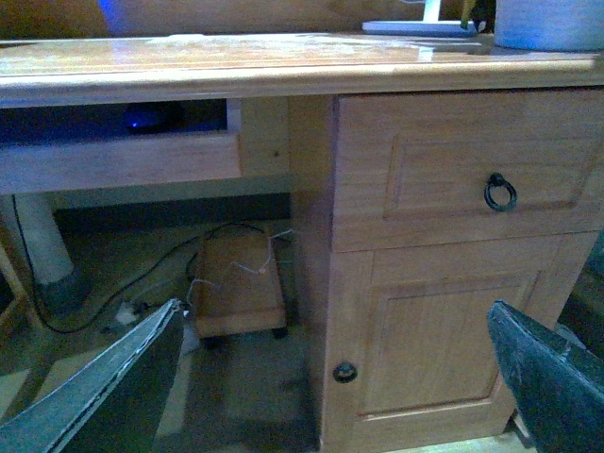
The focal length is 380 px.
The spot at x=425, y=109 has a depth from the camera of 0.40 m.
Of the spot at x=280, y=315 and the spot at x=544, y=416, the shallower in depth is the spot at x=544, y=416.
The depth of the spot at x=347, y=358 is 0.63 m.
